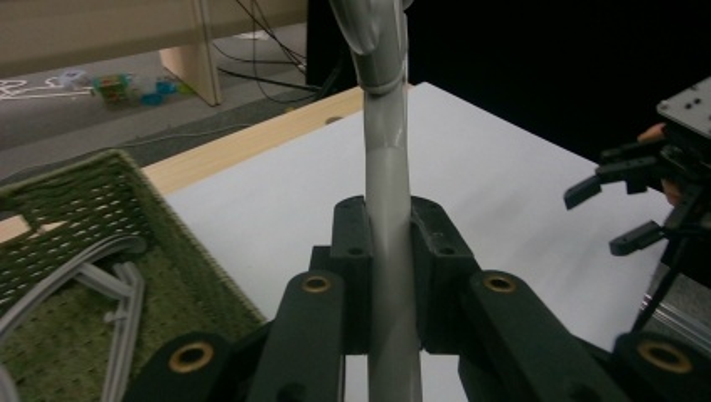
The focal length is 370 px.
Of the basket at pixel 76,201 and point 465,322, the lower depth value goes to point 465,322.
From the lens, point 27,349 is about thirty-one centimetres away.
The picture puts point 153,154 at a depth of one hundred fifty-nine centimetres.
